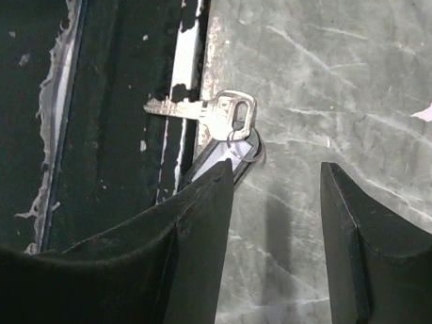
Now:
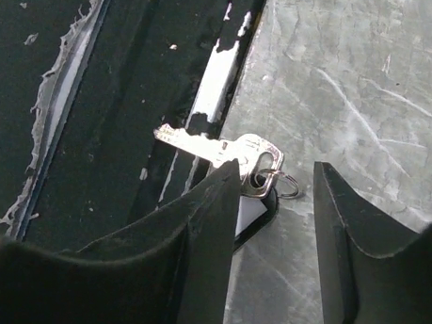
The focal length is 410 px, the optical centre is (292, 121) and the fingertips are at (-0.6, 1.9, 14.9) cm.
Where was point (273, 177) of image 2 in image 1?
[251, 119]
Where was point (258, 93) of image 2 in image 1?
[223, 56]
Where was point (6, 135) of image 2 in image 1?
[18, 142]
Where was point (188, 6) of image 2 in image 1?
[150, 3]
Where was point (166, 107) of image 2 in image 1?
[150, 87]
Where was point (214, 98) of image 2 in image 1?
[187, 70]
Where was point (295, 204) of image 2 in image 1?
[274, 136]
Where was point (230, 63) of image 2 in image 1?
[194, 39]
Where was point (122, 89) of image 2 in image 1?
[110, 82]
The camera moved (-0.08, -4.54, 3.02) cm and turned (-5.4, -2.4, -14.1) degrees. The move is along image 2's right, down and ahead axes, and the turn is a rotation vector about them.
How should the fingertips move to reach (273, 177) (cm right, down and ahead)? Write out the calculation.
In image 1: (251, 119)
Lens distortion: small
Without the rotation = (251, 119) rotated by (5.4, 2.4, 14.1) degrees = (274, 73)
Shift in y = 73 − 177 = -104 px
Pixels from centre = 73 − 121 = -48 px
Depth = (focal length × move down − pixels from centre × move ahead) ÷ shift = (410 × (-4.54) − (-48) × 3.02) ÷ (-104) = (-1861.4 − (-144.96)) ÷ (-104) = -1716.44 ÷ (-104) = 16.5 cm
Right of the camera = (x − centre x) × depth ÷ focal length = (273 − 292) × 16.5 ÷ 410 = -0.8 cm
Down from the camera = (y − centre y) × depth ÷ focal length = (177 − 121) × 16.5 ÷ 410 = 2.3 cm
From the fingertips = (right, down, depth) − fingertips = (-0.8, 2.3, 16.5) − (-0.6, 1.9, 14.9) = (-0.2, 0.4, 1.6) cm
Between the fingers? maybe
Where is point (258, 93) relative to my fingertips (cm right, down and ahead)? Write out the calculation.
In image 1: (223, 56)
Lens distortion: small
Without the rotation = (223, 56) rotated by (5.4, 2.4, 14.1) degrees = (262, 3)
Shift in y = 3 − 93 = -90 px
Pixels from centre = 3 − 121 = -118 px
Depth = (focal length × move down − pixels from centre × move ahead) ÷ shift = (410 × (-4.54) − (-118) × 3.02) ÷ (-90) = (-1861.4 − (-356.36)) ÷ (-90) = -1505.04 ÷ (-90) = 16.7 cm
Right of the camera = (x − centre x) × depth ÷ focal length = (258 − 292) × 16.7 ÷ 410 = -1.4 cm
Down from the camera = (y − centre y) × depth ÷ focal length = (93 − 121) × 16.7 ÷ 410 = -1.1 cm
From the fingertips = (right, down, depth) − fingertips = (-1.4, -1.1, 16.7) − (-0.6, 1.9, 14.9) = (-0.8, -3.0, 1.8) cm
Between the fingers? no
